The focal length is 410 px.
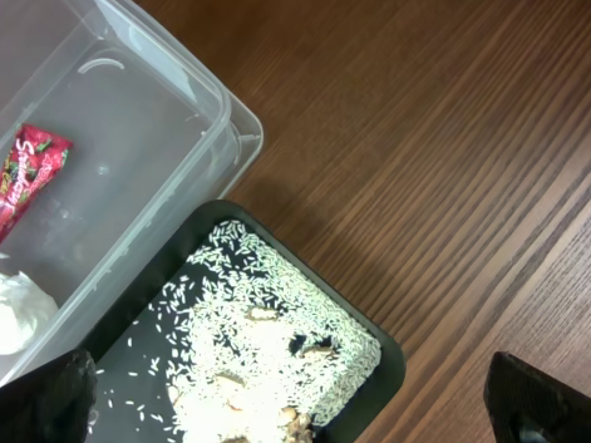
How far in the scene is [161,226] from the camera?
0.262 m

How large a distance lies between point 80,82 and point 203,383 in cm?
26.6

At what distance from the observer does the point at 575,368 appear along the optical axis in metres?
0.309

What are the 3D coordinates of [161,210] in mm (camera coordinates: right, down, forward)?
(-77, -6, 232)

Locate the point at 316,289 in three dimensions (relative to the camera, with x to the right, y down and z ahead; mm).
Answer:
(17, 53, 318)

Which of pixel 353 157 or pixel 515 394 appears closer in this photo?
pixel 515 394

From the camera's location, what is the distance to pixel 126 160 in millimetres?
330

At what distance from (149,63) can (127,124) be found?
0.053 meters

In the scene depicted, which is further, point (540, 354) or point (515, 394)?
point (540, 354)

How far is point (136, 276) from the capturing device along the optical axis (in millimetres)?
301

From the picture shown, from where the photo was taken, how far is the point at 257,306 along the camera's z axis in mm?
318

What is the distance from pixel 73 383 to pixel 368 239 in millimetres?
259

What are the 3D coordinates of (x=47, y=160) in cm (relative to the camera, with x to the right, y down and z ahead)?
(-19.7, -4.9, 31.9)

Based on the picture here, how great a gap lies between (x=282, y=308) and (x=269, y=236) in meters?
0.057

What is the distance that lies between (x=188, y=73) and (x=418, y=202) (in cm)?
19.4

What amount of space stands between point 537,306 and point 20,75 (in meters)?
0.446

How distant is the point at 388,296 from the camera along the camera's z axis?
317 millimetres

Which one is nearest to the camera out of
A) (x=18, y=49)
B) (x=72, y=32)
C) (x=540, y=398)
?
(x=540, y=398)

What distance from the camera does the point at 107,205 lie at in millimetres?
327

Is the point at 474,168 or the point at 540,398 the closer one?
the point at 540,398

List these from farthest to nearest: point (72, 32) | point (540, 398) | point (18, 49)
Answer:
point (72, 32) → point (18, 49) → point (540, 398)

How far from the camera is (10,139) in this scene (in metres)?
0.332

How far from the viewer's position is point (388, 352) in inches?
12.08
